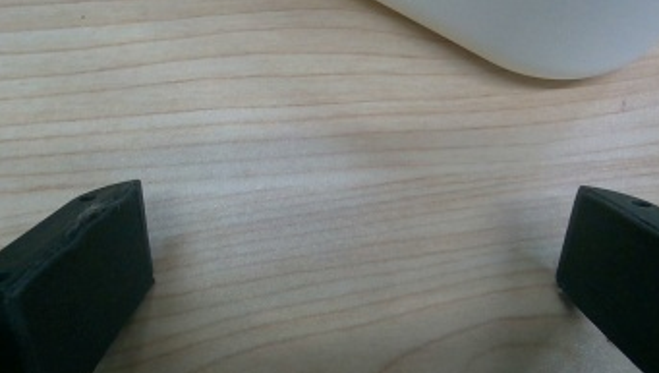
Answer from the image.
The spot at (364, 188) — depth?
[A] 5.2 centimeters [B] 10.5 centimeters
[B] 10.5 centimeters
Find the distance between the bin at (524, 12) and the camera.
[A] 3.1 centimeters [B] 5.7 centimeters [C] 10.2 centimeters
[C] 10.2 centimeters
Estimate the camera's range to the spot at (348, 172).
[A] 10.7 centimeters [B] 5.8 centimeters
[A] 10.7 centimeters
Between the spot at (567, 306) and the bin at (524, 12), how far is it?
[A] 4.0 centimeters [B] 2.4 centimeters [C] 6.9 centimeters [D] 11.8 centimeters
[C] 6.9 centimeters
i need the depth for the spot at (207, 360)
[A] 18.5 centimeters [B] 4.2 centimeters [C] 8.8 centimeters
[C] 8.8 centimeters
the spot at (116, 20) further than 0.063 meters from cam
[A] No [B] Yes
[B] Yes
